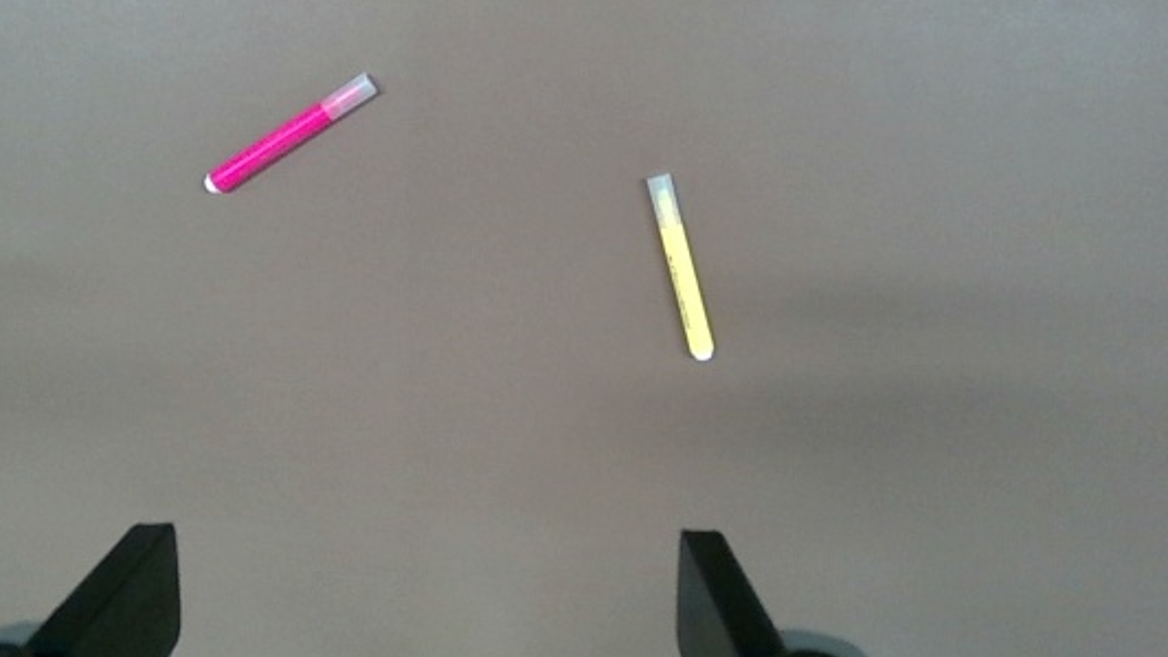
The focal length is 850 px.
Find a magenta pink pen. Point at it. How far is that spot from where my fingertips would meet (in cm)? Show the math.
Where the fingertips would meet: at (437, 548), depth ≈ 16.4 cm
Magenta pink pen: at (358, 91), depth ≈ 57.2 cm
Ahead = object depth − fingertip depth = 57.2 − 16.4 = 40.8 cm
Right of the fingertips ≈ -7.9 cm
Down from the fingertips ≈ -15.9 cm
Straight-line distance = √(ahead² + right² + down²) = √(40.8² + (-7.9)² + (-15.9)²) = 44.5 cm
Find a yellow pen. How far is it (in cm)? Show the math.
Pixel: (659, 185)
Opposite edges: (658, 177), (704, 358)
Size in the image = √((704 − 658)² + (358 − 177)²) = 187 px
Actual size ≈ 13.3 cm
Depth = focal length × actual size ÷ size in the image = 850 × 13.3 ÷ 187 = 60.5 cm
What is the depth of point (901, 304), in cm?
59.4
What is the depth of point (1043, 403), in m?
0.605
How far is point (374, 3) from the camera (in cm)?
56.5
